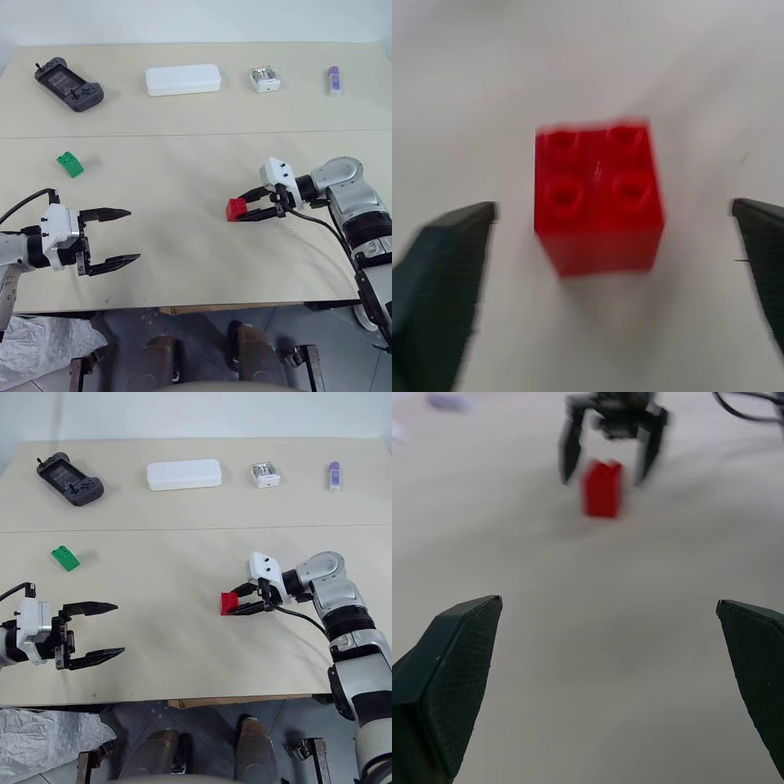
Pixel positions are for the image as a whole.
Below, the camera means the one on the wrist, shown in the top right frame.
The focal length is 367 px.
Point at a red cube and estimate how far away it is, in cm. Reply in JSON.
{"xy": [600, 198], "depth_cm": 9.9}
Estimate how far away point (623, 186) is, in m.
0.100
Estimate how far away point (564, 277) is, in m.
0.122
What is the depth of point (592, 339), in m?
0.112
